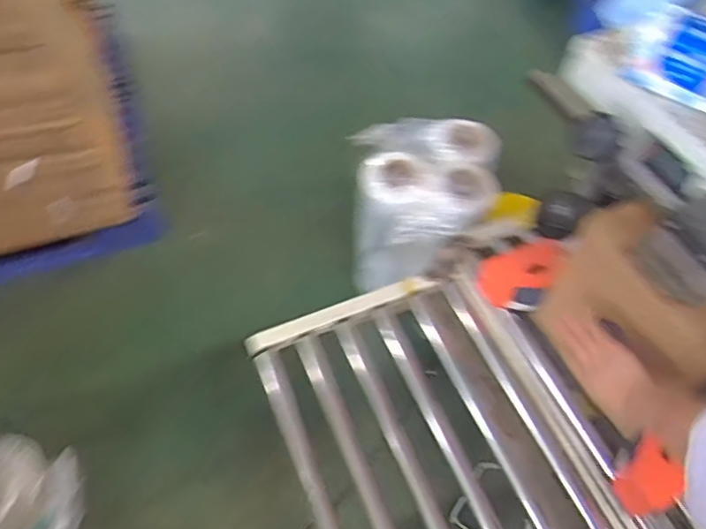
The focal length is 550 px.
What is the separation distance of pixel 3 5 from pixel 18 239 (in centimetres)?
63.1

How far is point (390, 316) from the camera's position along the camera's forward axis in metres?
1.026

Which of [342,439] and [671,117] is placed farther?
[342,439]

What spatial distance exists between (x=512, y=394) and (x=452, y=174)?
484 millimetres

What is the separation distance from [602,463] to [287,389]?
20.36 inches

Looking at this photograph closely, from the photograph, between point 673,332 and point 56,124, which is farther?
point 56,124

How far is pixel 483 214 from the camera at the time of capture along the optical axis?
3.734ft

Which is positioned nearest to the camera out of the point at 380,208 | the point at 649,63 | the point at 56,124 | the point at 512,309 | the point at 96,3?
the point at 649,63

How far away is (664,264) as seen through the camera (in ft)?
2.223

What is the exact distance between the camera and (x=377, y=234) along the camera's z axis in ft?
4.117

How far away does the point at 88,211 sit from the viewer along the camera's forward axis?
1.507 m

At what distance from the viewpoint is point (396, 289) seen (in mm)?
1009

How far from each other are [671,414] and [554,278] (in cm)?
36.3

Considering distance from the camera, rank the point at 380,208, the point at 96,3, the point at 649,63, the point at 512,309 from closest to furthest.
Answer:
the point at 649,63 → the point at 512,309 → the point at 380,208 → the point at 96,3

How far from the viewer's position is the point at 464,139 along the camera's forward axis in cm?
125.4

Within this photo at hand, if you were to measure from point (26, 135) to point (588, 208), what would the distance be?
123.7 centimetres

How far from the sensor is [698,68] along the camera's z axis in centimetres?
66.3

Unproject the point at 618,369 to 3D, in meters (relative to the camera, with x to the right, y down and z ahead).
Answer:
(0.319, 0.126, 0.659)

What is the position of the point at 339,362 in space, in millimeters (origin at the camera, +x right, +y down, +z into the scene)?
(-22, 172, 986)

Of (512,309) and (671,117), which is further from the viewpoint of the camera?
(512,309)

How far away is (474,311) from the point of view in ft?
3.387

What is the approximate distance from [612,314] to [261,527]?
0.917m

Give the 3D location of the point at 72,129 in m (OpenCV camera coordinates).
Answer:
(-0.662, -0.320, 1.330)
